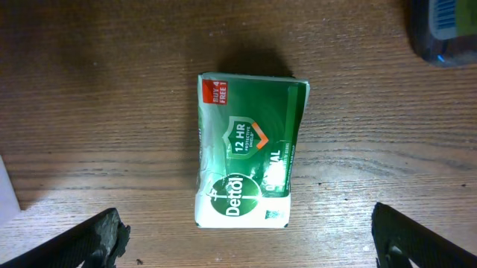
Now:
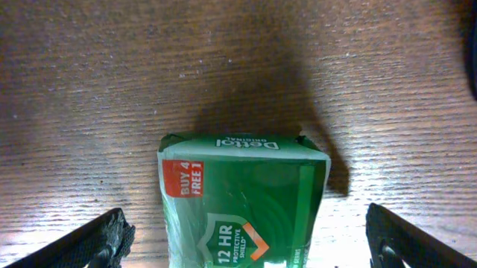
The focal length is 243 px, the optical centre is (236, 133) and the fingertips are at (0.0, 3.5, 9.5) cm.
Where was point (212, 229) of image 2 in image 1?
[232, 126]
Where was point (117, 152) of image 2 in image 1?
[163, 90]
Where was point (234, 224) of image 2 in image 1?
[246, 123]
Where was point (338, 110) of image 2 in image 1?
[319, 59]
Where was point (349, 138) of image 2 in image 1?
[327, 81]
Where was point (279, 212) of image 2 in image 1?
[276, 117]
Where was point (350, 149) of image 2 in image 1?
[328, 89]
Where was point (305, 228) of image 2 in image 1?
[292, 129]
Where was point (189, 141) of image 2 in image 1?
[217, 72]
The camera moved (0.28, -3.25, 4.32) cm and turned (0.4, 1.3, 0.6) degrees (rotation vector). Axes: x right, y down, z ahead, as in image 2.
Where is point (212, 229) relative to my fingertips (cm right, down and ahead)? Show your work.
Match in image 1: (232, 126)
Lens distortion: small
Without the rotation = (232, 126) rotated by (-0.4, -1.3, -0.6) degrees = (226, 128)
Shift in y = 128 - 229 = -101 px
Pixels from centre = 128 - 133 = -5 px
Depth = (focal length * move down - pixels from centre * move ahead) / shift = (243 * (-3.25) - (-5) * 4.32) / (-101) = (-789.75 - (-21.6)) / (-101) = -768.15 / (-101) = 7.6 cm
Right of the camera = (x - centre x) * depth / focal length = (212 - 236) * 7.6 / 243 = -0.8 cm
Down from the camera = (y - centre y) * depth / focal length = (229 - 133) * 7.6 / 243 = 3.0 cm
From the fingertips = (right, down, depth) - fingertips = (-0.8, 3.0, 7.6) - (0.0, 3.5, 9.5) = (-0.8, -0.5, -1.9) cm
Would the fingertips close on that exact spot? maybe
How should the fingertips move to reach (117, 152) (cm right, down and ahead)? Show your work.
Match in image 1: (163, 90)
Lens distortion: small
Without the rotation = (163, 90) rotated by (-0.4, -1.3, -0.6) degrees = (157, 92)
Shift in y = 92 - 152 = -60 px
Pixels from centre = 92 - 133 = -41 px
Depth = (focal length * move down - pixels from centre * move ahead) / shift = (243 * (-3.25) - (-41) * 4.32) / (-60) = (-789.75 - (-177.12)) / (-60) = -612.63 / (-60) = 10.2 cm
Right of the camera = (x - centre x) * depth / focal length = (117 - 236) * 10.2 / 243 = -5.0 cm
Down from the camera = (y - centre y) * depth / focal length = (152 - 133) * 10.2 / 243 = 0.8 cm
From the fingertips = (right, down, depth) - fingertips = (-5.0, 0.8, 10.2) - (0.0, 3.5, 9.5) = (-5.0, -2.7, 0.7) cm
Would the fingertips close on that exact spot? no
